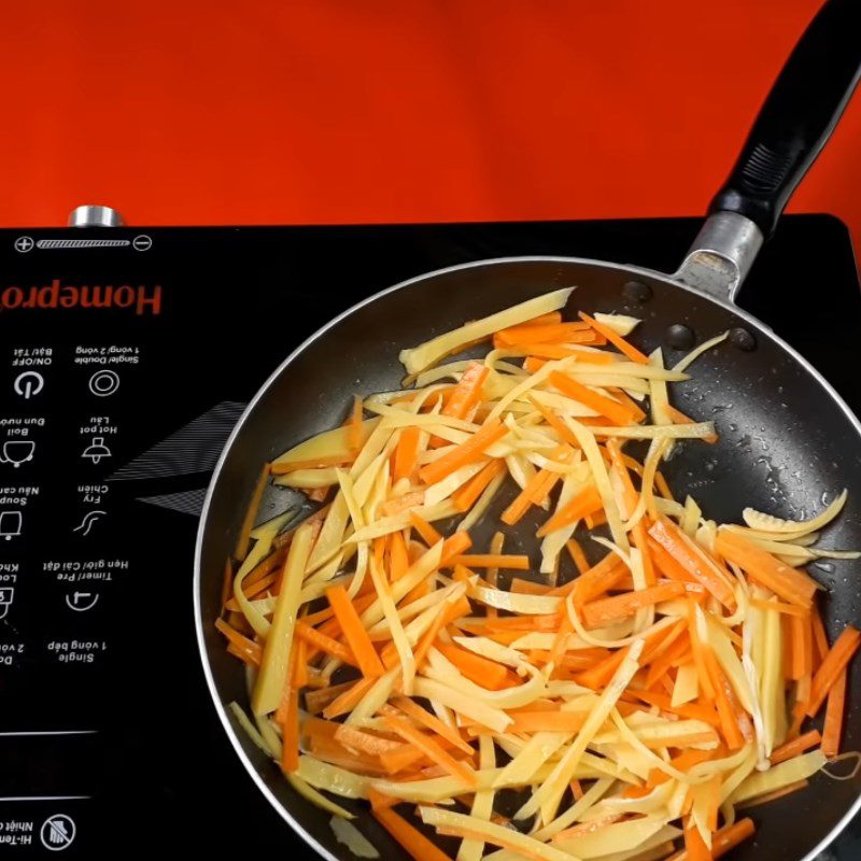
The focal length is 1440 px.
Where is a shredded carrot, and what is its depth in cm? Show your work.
Pixel: (627, 604)
Edge pixels: (583, 619), (683, 586)
Size in pixels = √((683 − 583)² + (619 − 586)²) = 105 px
True size ≈ 4.3 cm
Depth = focal length × true size / size in pixels = 1440 × 4.3 / 105 = 59.0 cm
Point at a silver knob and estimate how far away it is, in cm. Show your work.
Pixel: (95, 216)
Edge pixels: (69, 216), (122, 217)
Size in pixels = √((122 − 69)² + (217 − 216)²) = 53 px
True size ≈ 2.4 cm
Depth = focal length × true size / size in pixels = 1440 × 2.4 / 53 = 65.2 cm
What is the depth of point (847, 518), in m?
0.609
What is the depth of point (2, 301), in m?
0.638
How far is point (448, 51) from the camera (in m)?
0.756
